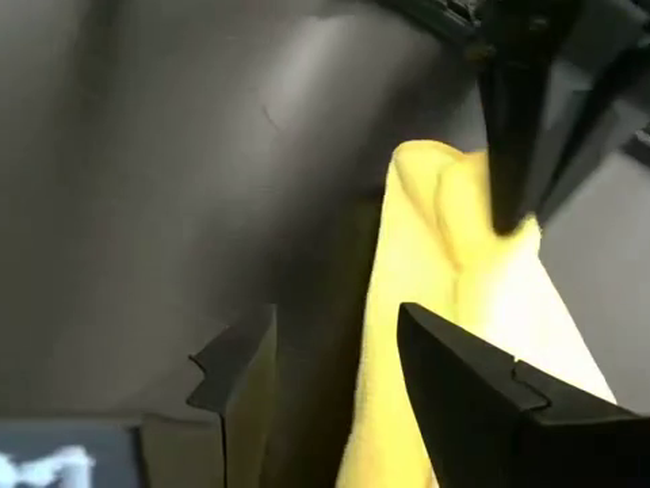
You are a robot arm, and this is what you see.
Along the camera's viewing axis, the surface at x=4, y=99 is 6 inches out.
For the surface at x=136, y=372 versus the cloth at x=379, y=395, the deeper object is the cloth at x=379, y=395.
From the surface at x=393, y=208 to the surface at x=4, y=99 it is 6 inches.
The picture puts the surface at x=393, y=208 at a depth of 8 inches.
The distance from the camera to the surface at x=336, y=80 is 11 inches.
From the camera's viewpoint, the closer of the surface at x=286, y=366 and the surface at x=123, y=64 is the surface at x=286, y=366.
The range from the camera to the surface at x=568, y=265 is 12 inches.
